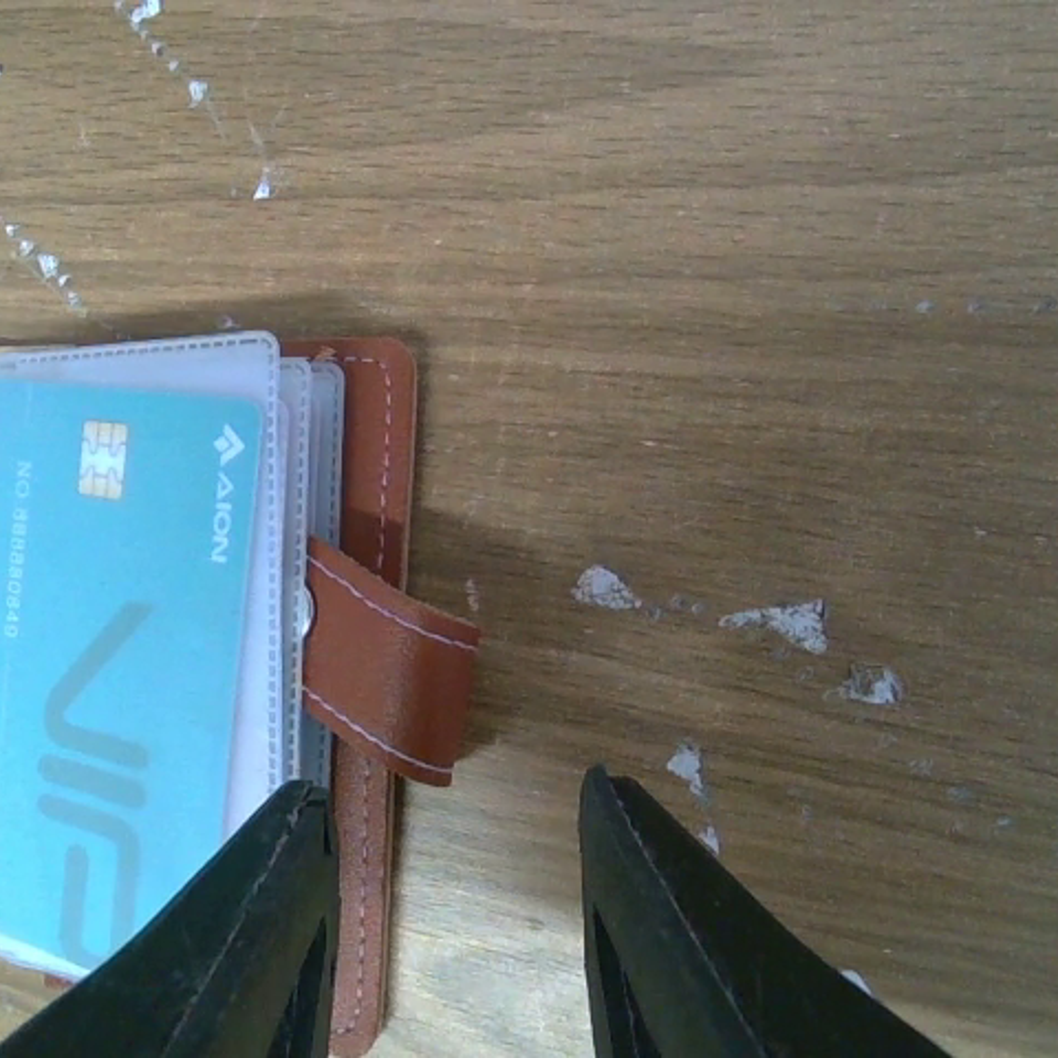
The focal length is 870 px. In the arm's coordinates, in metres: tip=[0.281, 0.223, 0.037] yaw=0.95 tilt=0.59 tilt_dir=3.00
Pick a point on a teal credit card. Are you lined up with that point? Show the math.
Teal credit card: pixel (111, 497)
Where the gripper would land: (516, 776)
Offset right in the image ≈ -0.054 m
Offset up in the image ≈ 0.040 m
Image right, in the arm's axes = (cos(yaw), sin(yaw)) = (cos(0.95), sin(0.95)) = (0.582, 0.813)
Image up, in the arm's axes = (-sin(yaw), cos(yaw)) = (-0.813, 0.582)
Move = offset right × image right + offset up × image up = -0.054 × (0.582, 0.813) + 0.040 × (-0.813, 0.582) = (-0.064, -0.021) m
Goal = tip + move = (0.281, 0.223) + (-0.064, -0.021) = (0.217, 0.202) m
Length of the move = √((-0.064)² + (-0.021)²) = 0.067 m
Lined up (within 0.02 m)? 0.067 ≥ 0.02, so no
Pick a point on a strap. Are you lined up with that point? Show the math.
Strap: pixel (391, 662)
Where the gripper would land: (516, 776)
Offset right in the image ≈ -0.013 m
Offset up in the image ≈ 0.017 m
Image right, in the arm's axes = (cos(yaw), sin(yaw)) = (cos(0.95), sin(0.95)) = (0.582, 0.813)
Image up, in the arm's axes = (-sin(yaw), cos(yaw)) = (-0.813, 0.582)
Move = offset right × image right + offset up × image up = -0.013 × (0.582, 0.813) + 0.017 × (-0.813, 0.582) = (-0.021, -0.001) m
Goal = tip + move = (0.281, 0.223) + (-0.021, -0.001) = (0.260, 0.222) m
Length of the move = √((-0.021)² + (-0.001)²) = 0.021 m
Lined up (within 0.02 m)? 0.021 ≥ 0.02, so no
